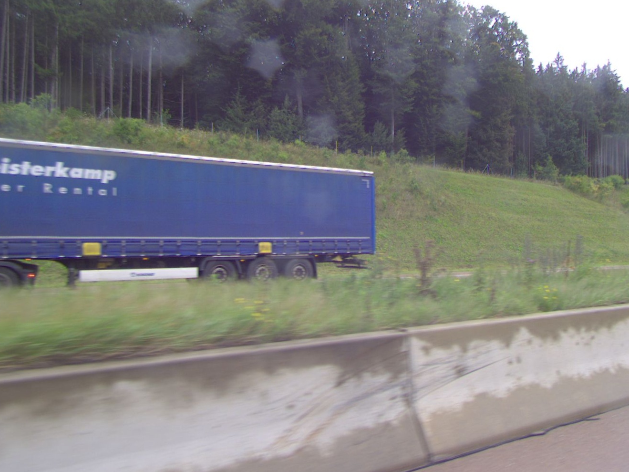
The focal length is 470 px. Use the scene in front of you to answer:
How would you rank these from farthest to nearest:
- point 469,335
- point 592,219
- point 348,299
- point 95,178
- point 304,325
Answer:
point 592,219, point 95,178, point 348,299, point 469,335, point 304,325

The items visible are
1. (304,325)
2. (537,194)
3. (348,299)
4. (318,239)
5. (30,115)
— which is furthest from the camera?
(537,194)

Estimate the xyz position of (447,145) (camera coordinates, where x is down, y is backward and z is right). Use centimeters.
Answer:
(-1267, -6751, 1936)

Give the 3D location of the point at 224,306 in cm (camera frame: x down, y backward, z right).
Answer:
(46, -322, -60)

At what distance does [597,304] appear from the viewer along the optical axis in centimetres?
441

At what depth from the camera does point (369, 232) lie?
56.1 ft

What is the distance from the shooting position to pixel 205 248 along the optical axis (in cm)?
1427

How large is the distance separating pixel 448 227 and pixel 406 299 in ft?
121

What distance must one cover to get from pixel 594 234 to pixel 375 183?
4069 cm

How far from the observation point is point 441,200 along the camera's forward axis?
4552cm

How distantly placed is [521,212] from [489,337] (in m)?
50.3

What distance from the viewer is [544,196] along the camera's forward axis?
2306 inches

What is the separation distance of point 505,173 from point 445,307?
70.4 m

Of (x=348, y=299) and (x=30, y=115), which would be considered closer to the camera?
(x=348, y=299)

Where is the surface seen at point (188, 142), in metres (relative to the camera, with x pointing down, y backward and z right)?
(-8.24, -43.36, -11.52)

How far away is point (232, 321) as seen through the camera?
2870mm

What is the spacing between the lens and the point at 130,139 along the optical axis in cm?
4043

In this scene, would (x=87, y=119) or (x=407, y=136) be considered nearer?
(x=87, y=119)

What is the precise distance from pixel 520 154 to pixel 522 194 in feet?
78.3

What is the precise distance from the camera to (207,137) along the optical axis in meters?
42.9

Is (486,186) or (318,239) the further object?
(486,186)

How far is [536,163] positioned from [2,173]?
79.3m

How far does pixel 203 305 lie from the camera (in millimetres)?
3384
